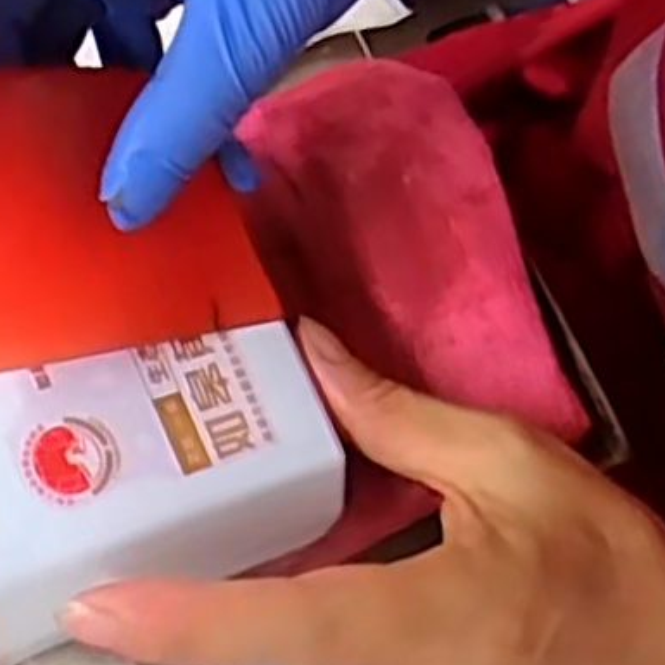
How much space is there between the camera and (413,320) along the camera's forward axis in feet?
1.03

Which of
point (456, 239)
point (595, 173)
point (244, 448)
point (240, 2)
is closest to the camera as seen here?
point (240, 2)

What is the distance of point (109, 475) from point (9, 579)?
1.15 inches

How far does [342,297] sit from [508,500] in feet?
0.26

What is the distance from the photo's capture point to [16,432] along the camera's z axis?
0.765ft

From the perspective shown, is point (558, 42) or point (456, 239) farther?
point (558, 42)

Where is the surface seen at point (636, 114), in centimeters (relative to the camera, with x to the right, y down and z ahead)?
(9.6, -6.9, 36.9)

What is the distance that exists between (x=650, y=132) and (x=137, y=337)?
18.7 centimetres

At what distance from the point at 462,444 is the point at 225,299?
64mm

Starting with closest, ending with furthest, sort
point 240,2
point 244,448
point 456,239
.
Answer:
point 240,2 < point 244,448 < point 456,239

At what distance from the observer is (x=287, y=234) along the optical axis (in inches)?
12.77

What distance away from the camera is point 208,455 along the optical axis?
252 mm

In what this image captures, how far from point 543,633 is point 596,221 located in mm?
243

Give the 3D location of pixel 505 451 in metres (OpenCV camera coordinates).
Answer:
(0.039, 0.027, 0.271)

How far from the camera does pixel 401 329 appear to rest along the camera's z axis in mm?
315

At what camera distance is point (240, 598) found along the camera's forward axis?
0.722 ft

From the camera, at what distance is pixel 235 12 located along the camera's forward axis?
232 millimetres

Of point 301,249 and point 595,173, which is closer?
point 301,249

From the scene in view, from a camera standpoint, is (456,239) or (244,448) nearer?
(244,448)

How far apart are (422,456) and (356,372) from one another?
25mm

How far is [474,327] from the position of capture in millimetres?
310

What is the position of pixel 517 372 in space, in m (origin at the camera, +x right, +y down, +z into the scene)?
(0.048, 0.010, 0.306)

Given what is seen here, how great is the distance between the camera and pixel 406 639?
0.23 metres
